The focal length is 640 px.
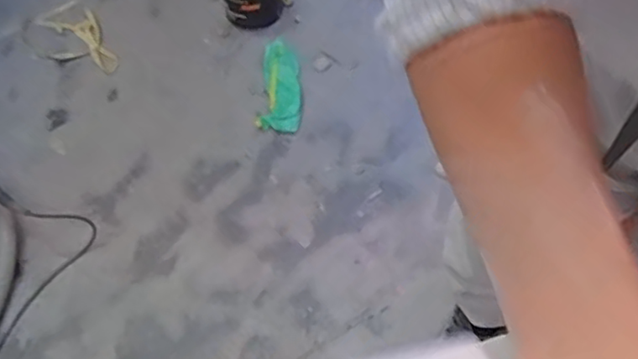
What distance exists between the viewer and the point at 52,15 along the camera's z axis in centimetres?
166.1

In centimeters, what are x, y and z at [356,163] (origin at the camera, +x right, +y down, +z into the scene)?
(8.4, -3.5, 143.2)

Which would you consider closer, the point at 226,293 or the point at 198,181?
the point at 226,293

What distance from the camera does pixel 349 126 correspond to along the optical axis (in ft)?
4.871

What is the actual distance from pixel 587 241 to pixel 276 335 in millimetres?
1064

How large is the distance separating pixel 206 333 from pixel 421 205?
511 mm

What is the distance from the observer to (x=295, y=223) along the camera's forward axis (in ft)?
4.511

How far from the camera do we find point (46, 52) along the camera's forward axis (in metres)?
1.592

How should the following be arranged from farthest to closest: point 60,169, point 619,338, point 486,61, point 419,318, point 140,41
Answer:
point 140,41 → point 60,169 → point 419,318 → point 486,61 → point 619,338

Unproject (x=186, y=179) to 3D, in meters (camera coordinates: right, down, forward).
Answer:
(-0.295, 0.000, 1.442)

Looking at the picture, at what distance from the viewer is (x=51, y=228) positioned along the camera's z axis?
131.3 cm

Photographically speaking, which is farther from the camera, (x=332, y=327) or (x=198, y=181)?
(x=198, y=181)

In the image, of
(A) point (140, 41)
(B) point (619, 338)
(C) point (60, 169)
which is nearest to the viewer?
(B) point (619, 338)

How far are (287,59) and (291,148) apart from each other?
235mm

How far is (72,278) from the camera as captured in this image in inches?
51.47

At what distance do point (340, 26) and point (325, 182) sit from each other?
45.3 cm

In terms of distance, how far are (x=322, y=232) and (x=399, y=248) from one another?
16.3 cm

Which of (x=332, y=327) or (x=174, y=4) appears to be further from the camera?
(x=174, y=4)

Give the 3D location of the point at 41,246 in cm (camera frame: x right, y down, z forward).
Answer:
(-56.0, 13.3, 131.7)

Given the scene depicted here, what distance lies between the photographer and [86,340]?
125.8cm

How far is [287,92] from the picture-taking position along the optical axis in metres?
1.497

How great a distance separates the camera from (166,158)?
57.30 inches

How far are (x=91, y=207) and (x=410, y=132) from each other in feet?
2.356
